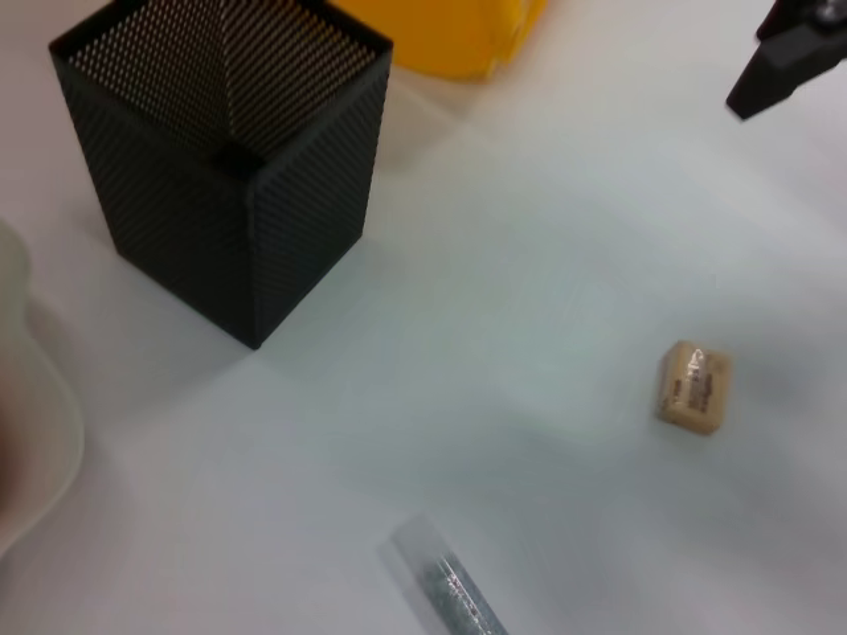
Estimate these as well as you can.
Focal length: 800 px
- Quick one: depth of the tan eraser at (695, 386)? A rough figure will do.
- approximately 32 cm
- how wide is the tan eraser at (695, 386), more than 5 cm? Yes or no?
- no
